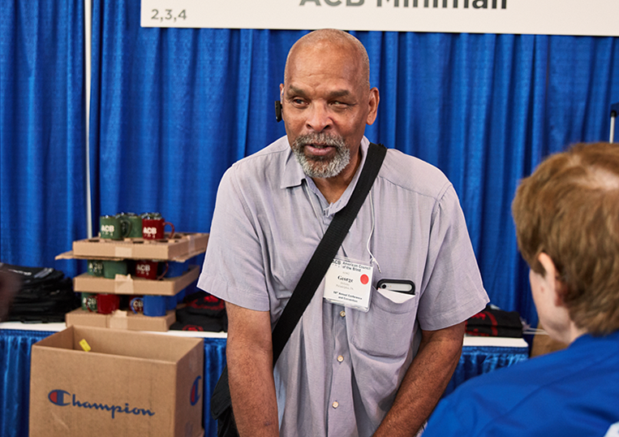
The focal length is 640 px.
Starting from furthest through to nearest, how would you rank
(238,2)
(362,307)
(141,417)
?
(238,2)
(141,417)
(362,307)

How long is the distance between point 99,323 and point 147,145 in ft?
3.40

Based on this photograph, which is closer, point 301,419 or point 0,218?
point 301,419

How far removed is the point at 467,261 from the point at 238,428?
0.68m

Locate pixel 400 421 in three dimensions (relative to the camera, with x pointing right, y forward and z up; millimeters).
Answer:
(208, 1466, -467)

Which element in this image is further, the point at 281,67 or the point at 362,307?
the point at 281,67

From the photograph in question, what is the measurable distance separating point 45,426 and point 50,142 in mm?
1649

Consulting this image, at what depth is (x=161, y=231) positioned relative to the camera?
2978 mm

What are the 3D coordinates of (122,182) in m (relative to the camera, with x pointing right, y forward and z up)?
(-1.03, 3.47, 0.20)

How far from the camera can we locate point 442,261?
1.56 meters

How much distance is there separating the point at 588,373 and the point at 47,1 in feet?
11.3

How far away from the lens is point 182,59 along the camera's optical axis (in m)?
3.39

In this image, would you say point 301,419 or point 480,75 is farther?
point 480,75

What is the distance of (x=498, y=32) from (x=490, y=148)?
0.59 m

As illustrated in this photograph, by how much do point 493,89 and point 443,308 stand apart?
84.4 inches

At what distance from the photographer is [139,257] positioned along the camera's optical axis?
111 inches

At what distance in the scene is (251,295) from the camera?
4.90 ft

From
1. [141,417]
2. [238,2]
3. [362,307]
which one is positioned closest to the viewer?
[362,307]

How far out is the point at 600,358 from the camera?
0.79 meters

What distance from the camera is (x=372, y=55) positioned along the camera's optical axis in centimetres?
331

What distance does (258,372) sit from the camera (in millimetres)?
1460

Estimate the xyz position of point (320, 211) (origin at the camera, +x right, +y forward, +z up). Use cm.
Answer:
(3, 156, 2)

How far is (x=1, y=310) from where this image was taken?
41 cm
